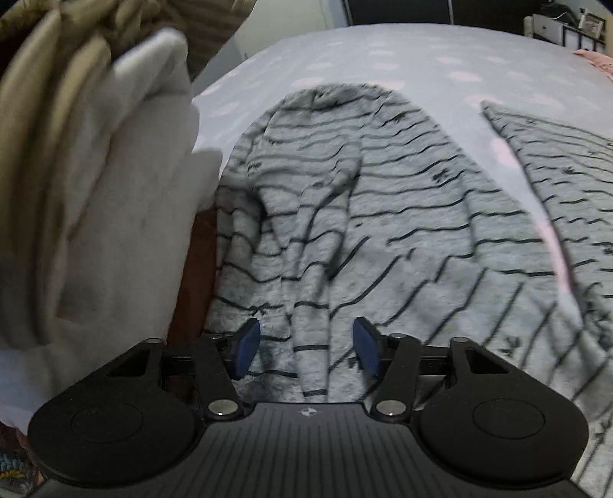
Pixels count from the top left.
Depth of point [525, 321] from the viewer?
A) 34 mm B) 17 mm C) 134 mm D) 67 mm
C
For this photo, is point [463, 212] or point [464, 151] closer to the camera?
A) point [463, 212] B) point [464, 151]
A
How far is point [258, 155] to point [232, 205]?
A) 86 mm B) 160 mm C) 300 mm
A
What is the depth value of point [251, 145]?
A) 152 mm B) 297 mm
B
